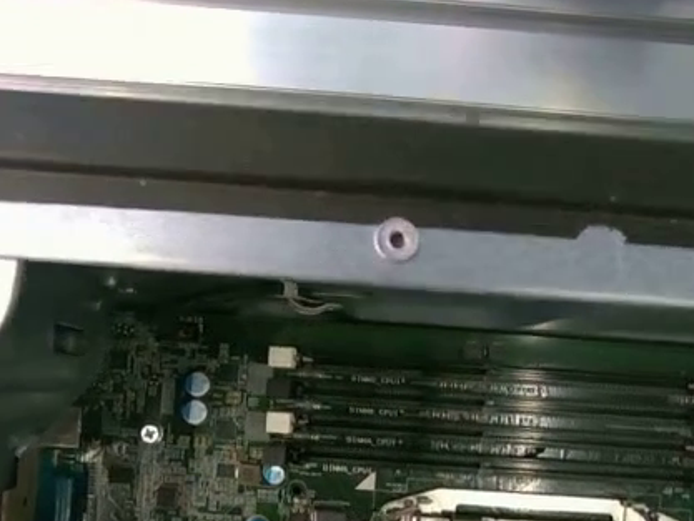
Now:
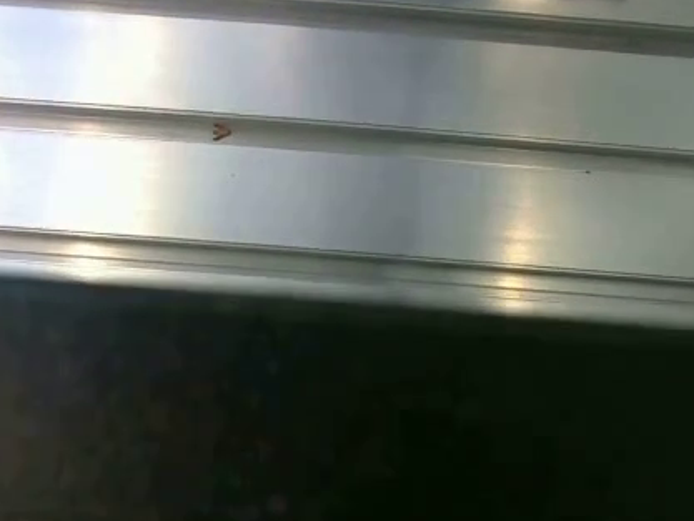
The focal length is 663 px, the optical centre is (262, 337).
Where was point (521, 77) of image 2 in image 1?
out of view
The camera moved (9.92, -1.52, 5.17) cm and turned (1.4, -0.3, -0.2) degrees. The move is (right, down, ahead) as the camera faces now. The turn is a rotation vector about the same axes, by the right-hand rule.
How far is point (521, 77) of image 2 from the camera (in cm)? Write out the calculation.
In image 1: out of view, so can't triangulate
Depth ≈ 20.5 cm
